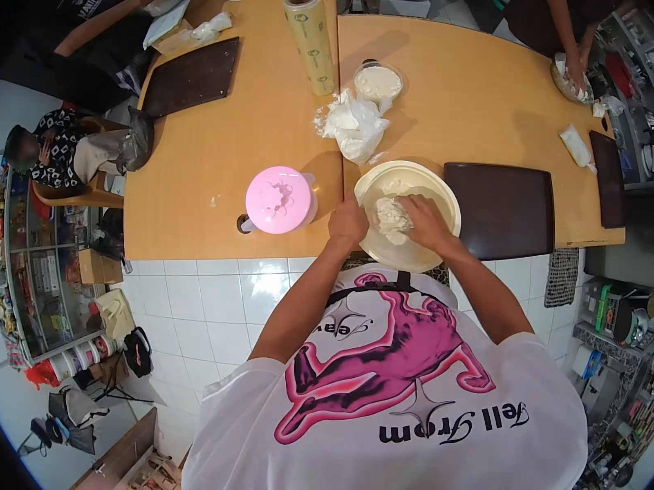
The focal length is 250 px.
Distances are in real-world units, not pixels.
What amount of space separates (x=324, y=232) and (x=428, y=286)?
0.851ft

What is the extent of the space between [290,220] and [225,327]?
1.25 metres

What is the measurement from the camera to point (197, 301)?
1.41m

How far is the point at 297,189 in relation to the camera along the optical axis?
0.42m

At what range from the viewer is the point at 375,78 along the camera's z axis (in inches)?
20.21

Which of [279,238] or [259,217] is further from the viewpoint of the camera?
[279,238]

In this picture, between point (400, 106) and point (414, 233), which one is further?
point (400, 106)

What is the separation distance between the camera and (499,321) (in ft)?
0.98

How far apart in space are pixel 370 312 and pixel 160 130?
785 millimetres

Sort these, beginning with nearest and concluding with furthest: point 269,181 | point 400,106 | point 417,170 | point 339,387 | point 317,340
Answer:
point 339,387 → point 317,340 → point 269,181 → point 417,170 → point 400,106

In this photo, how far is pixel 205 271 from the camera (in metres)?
1.39

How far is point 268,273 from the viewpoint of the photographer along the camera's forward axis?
138.3 centimetres

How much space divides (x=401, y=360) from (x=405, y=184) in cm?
41.0

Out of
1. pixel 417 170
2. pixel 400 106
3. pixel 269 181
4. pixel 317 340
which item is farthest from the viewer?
pixel 400 106

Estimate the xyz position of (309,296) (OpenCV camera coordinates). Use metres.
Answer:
(-0.027, 0.080, 0.381)

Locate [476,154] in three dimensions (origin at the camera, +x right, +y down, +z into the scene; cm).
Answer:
(37.4, -23.1, 52.6)

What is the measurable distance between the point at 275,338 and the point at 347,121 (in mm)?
453

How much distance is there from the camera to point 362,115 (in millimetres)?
435

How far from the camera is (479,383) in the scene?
0.18 metres

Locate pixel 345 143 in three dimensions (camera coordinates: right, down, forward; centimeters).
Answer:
(3.5, -20.7, 48.1)

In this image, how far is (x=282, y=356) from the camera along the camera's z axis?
1.051 feet

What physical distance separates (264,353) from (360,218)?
0.29 m

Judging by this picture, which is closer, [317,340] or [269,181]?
[317,340]
